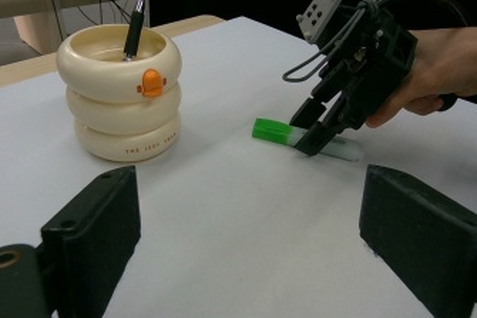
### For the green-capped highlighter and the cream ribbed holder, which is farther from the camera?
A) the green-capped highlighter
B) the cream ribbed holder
A

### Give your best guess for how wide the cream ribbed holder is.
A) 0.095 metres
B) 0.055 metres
A

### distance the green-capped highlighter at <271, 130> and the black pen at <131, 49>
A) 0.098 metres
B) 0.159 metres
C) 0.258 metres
B

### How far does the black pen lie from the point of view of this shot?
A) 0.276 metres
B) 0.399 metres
A

